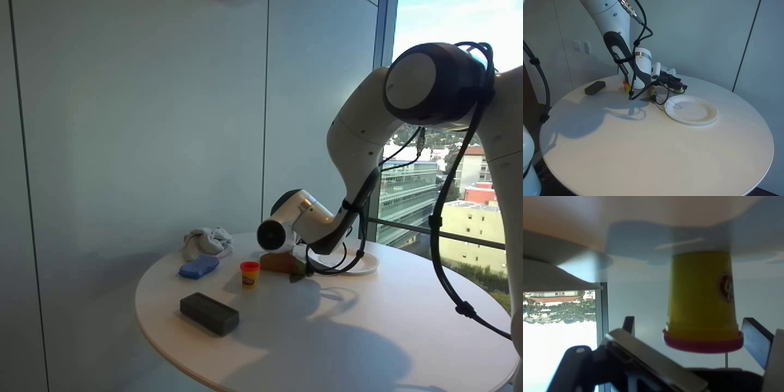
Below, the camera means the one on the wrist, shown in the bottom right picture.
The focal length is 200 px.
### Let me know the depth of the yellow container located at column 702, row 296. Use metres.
0.121 m

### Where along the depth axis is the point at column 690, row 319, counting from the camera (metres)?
0.122 m

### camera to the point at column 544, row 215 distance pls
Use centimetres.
5.9 cm

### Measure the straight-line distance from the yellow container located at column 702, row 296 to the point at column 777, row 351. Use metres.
0.047 m

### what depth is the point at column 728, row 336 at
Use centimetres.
12.0 cm

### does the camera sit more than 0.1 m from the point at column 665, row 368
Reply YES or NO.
NO

